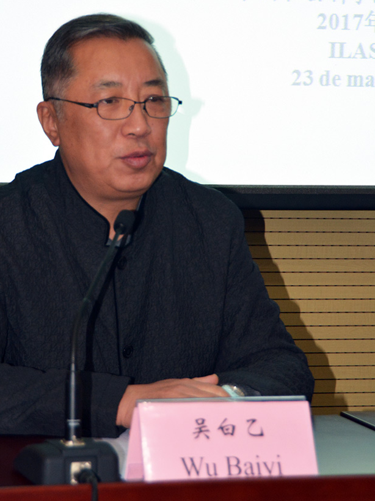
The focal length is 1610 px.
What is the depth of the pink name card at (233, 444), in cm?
140.2
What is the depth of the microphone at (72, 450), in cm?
139.1
